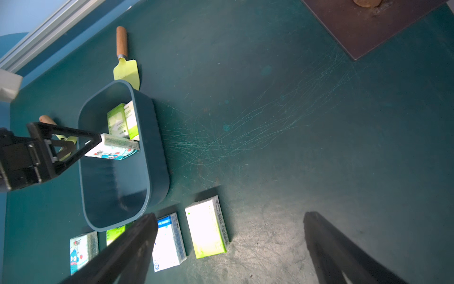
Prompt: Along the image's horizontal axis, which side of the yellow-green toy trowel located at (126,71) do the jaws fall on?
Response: right

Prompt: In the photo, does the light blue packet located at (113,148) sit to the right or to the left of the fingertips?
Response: left

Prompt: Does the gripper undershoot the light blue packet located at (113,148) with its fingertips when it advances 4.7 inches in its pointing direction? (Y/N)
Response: Y

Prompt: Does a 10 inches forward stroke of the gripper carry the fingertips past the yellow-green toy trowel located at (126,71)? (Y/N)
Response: N

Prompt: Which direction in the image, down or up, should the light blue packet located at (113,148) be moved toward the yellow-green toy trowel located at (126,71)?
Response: up

